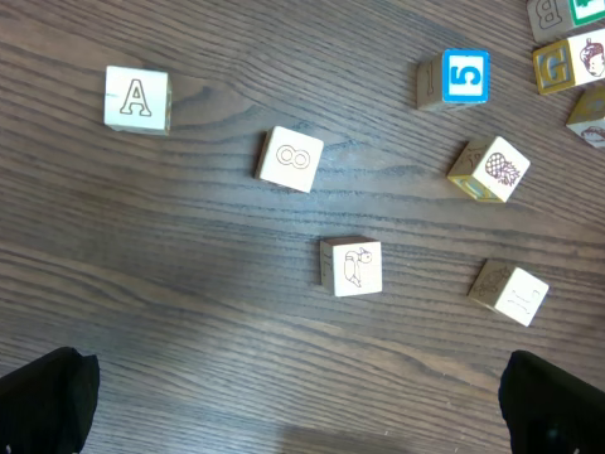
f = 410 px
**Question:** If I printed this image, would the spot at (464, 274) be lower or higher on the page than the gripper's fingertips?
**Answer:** In the image, the spot at (464, 274) appears higher than the gripper's fingertips.

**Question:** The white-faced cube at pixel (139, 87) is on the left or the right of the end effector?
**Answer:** The answer is left.

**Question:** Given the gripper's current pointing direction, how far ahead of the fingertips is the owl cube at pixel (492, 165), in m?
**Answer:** 0.171 m ahead.

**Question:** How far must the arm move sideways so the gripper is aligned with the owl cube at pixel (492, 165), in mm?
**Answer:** Close to 127 mm right.

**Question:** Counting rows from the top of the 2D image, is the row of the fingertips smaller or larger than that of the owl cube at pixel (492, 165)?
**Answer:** The row number is larger for the fingertips.

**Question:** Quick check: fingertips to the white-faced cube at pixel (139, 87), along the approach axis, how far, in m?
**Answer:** 0.148 m.

